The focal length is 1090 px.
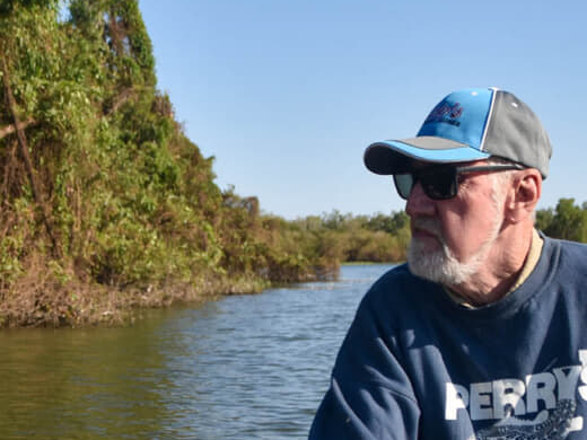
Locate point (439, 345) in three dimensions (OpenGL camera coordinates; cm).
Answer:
(36, -31, -264)

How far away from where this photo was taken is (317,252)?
181ft

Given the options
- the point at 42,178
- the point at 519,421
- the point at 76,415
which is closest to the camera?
the point at 519,421

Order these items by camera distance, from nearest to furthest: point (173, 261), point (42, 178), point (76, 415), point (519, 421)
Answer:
point (519, 421) < point (76, 415) < point (42, 178) < point (173, 261)

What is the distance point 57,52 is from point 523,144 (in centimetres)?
2067

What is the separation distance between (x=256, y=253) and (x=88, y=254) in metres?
23.8

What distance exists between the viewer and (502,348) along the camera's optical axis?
8.54ft

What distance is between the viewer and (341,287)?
164 feet

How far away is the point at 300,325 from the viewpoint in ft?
85.3

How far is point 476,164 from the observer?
8.75 ft

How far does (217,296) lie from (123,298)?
495 inches

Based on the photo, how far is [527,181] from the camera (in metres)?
2.78

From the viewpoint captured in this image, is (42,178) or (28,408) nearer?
(28,408)

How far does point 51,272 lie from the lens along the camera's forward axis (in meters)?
22.3

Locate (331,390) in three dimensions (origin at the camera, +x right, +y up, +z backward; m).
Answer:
(0.09, -0.42, -2.62)

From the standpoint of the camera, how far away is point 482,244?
2.64 metres

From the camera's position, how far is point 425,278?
2653mm

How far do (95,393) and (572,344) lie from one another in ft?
37.5

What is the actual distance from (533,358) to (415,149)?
0.57 metres

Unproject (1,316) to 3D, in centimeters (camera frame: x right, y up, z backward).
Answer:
(-571, -189, -2108)

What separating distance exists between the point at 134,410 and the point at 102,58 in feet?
55.7

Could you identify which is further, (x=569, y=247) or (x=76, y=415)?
(x=76, y=415)

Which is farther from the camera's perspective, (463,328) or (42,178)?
(42,178)
